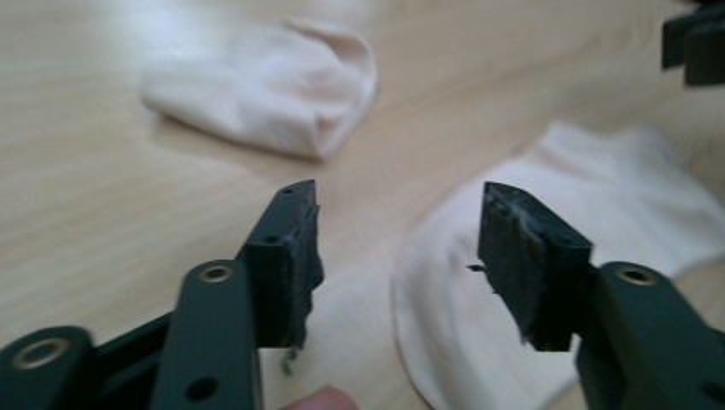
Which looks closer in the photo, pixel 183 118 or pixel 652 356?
pixel 652 356

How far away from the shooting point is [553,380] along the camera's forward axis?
120 millimetres

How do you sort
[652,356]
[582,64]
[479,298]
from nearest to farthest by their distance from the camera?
[652,356] → [479,298] → [582,64]

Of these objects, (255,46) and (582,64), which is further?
(582,64)

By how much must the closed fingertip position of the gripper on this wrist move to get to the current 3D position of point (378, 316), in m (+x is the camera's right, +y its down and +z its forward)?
(-0.004, 0.030, 0.012)

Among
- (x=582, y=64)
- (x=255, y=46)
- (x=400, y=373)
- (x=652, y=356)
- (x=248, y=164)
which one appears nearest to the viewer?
(x=652, y=356)

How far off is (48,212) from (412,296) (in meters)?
0.133

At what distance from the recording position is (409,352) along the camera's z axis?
0.393 ft

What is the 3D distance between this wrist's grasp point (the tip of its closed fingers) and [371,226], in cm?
3.6

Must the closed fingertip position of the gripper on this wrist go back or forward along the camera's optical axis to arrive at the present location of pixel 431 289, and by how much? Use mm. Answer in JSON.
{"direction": "forward", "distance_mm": 22}

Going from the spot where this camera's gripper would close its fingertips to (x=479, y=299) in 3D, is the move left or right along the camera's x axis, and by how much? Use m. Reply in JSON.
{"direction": "right", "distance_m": 0.033}

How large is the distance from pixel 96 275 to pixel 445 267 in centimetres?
12.0

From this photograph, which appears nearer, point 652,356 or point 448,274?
point 652,356

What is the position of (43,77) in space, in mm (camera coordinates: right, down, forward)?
(-151, -60, 174)

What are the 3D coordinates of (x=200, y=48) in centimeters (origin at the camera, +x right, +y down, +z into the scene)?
(-9.2, -8.9, 20.9)

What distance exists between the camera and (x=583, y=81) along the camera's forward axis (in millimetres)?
256

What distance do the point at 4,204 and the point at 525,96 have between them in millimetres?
259

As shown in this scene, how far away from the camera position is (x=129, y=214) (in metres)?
0.136

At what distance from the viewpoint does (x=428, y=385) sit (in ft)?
0.374

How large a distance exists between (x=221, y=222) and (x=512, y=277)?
10.4 centimetres

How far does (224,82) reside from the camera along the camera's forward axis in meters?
0.169

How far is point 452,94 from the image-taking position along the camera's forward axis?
0.219 m

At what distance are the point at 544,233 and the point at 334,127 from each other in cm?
12.7

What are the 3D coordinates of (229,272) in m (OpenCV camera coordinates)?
(-0.025, 0.013, 0.070)

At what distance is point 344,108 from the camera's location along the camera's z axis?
7.37 inches

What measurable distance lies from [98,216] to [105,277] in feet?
0.088

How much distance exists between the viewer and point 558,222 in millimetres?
79
